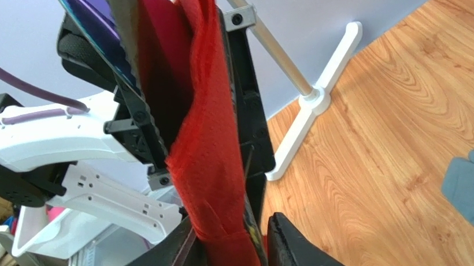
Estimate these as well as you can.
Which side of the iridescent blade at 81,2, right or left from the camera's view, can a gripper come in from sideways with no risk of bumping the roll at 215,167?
left
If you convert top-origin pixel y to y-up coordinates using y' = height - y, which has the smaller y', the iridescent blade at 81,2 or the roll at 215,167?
the roll
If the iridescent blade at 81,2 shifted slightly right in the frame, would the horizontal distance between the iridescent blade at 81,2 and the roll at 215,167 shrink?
yes
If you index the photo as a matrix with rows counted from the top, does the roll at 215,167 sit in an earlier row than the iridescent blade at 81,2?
no
